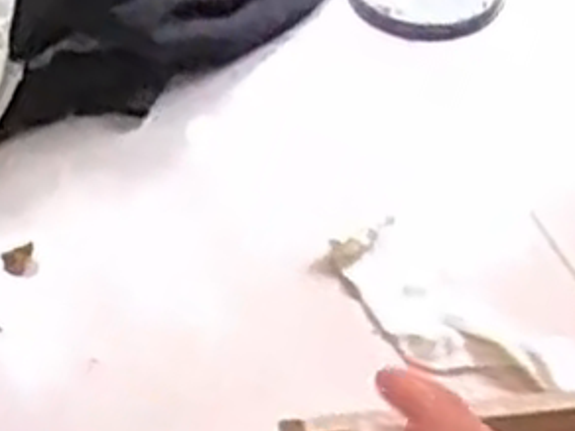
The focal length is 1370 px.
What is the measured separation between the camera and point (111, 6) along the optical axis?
1093 mm

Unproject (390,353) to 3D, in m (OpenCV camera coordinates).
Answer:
(0.073, 0.097, 0.964)

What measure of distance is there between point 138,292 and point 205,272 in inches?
2.05

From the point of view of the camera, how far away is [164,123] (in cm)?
112.1

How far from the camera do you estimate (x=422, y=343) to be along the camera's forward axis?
0.964 meters

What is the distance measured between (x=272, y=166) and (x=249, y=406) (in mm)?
224

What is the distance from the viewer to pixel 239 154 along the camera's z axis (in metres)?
1.094

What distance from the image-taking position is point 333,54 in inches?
46.34

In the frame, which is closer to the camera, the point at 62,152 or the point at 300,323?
the point at 300,323

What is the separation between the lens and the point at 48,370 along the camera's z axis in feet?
3.194

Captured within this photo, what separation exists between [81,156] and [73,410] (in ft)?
0.748

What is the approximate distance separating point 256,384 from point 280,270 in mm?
103

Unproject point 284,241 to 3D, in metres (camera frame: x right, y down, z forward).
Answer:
(-0.002, 0.019, 1.038)

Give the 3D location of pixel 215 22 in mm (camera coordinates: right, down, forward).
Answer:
(-60, -161, 1154)

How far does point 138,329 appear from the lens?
992 millimetres

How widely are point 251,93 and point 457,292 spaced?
26.0 centimetres

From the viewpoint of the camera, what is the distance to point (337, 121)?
1.124 m

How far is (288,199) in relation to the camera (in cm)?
106.4

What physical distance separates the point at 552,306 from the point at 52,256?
37.0 cm
